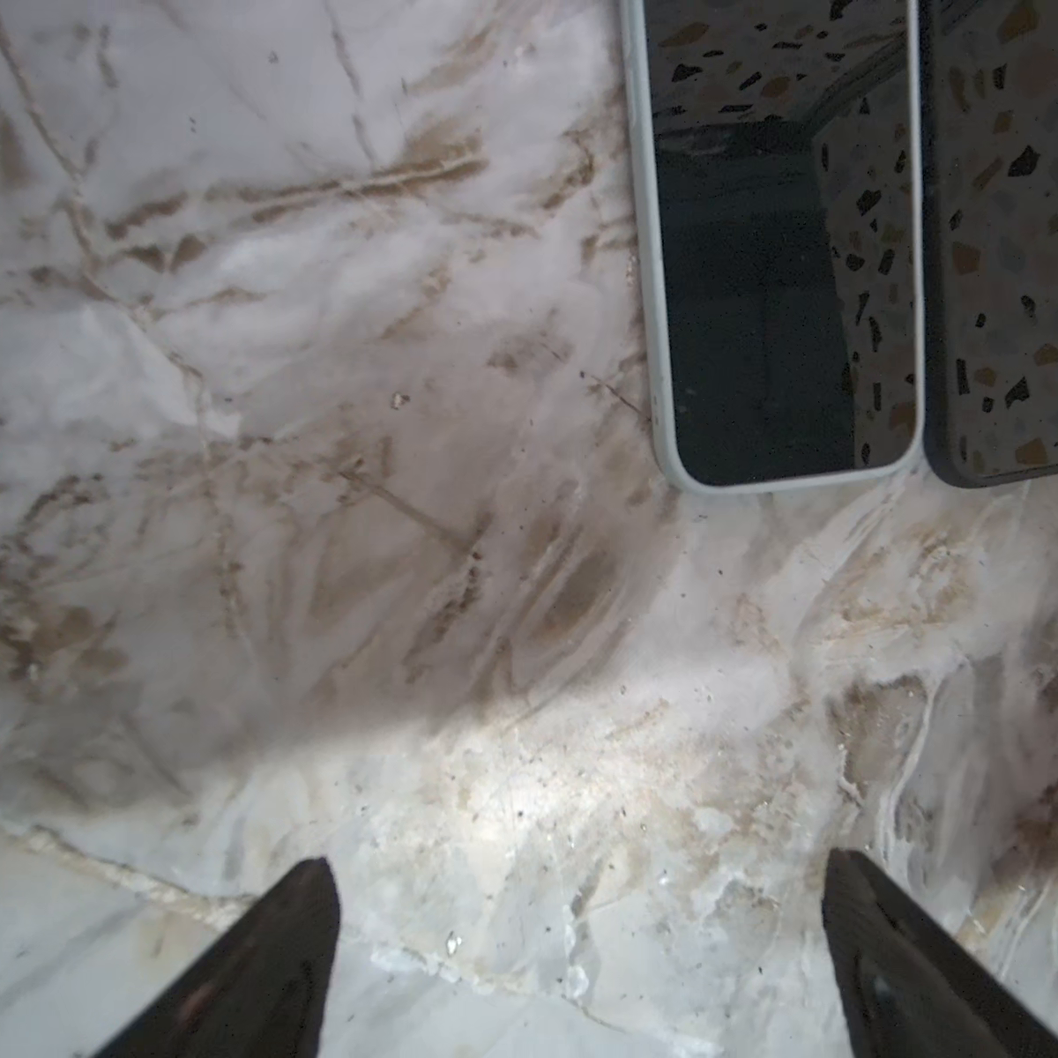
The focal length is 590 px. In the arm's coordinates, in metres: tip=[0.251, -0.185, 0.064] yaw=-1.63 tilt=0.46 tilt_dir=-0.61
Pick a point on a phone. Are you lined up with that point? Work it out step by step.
Phone: pixel (774, 90)
Spot straight below the gripper: (518, 755)
Gap right in the picture: about 0.060 m
Gap up in the picture: about 0.150 m
Picture right, in the arm's axes = (cos(yaw), sin(yaw)) = (cos(-1.63), sin(-1.63)) = (-0.059, -0.998)
Picture up, in the arm's axes = (-sin(yaw), cos(yaw)) = (0.998, -0.059)
Move = gap right * picture right + gap up * picture up = 0.060 * (-0.059, -0.998) + 0.150 * (0.998, -0.059) = (0.146, -0.069) m
New position = tip + move = (0.251, -0.185) + (0.146, -0.069) = (0.397, -0.254) m
Distance to move = sqrt(0.146^2 + (-0.069)^2) = 0.161 m
Lined up (within 0.02 m)? 0.161 >= 0.02, so no
